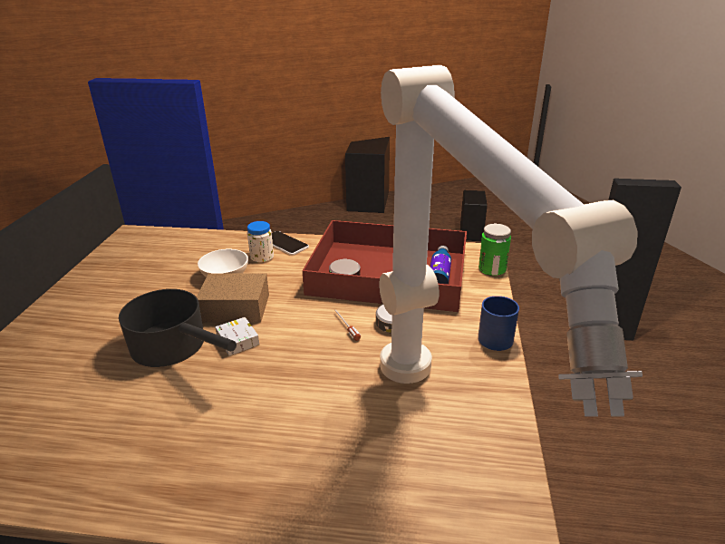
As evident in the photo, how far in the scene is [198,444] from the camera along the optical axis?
997 millimetres

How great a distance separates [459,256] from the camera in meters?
1.582

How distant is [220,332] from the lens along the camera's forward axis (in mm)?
1239

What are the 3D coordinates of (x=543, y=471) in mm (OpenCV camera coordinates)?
(313, 344, 940)

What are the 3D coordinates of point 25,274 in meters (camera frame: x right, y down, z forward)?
(-0.848, 0.006, 1.369)

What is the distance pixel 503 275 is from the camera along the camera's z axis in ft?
4.905

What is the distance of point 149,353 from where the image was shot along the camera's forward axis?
3.810 feet

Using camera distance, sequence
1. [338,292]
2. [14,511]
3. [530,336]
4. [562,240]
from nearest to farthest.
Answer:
1. [562,240]
2. [14,511]
3. [338,292]
4. [530,336]

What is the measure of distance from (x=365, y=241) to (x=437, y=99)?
846 mm

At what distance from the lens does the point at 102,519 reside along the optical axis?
2.854ft

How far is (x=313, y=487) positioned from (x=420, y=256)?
44.4cm

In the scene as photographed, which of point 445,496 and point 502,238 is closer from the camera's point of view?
point 445,496

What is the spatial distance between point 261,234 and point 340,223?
244 millimetres

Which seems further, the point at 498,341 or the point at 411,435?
the point at 498,341

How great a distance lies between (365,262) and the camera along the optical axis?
1556mm

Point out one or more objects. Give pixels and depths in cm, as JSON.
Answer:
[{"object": "mug", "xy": [497, 326], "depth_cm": 118.6}, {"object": "box", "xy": [239, 334], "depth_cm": 123.3}, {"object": "jar", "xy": [495, 249], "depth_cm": 144.5}, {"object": "pot", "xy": [163, 316], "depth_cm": 130.6}]

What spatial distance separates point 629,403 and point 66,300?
2.184 metres

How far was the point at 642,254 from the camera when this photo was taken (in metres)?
2.458
